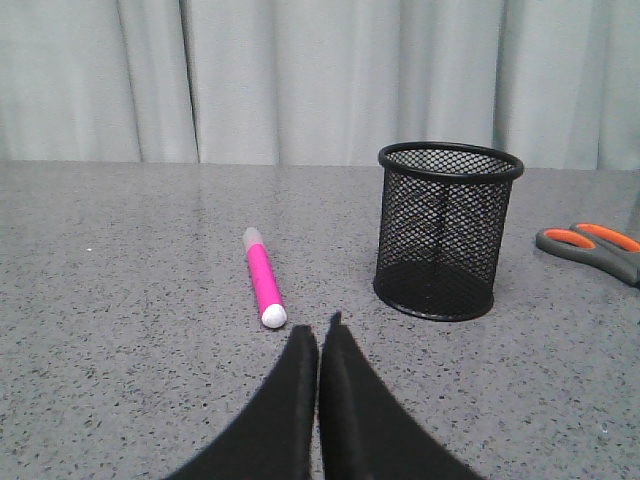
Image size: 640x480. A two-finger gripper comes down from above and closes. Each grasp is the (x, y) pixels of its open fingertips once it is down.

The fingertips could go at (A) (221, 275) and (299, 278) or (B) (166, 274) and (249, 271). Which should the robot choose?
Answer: A

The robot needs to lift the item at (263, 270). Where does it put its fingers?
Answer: [[234, 278], [286, 274]]

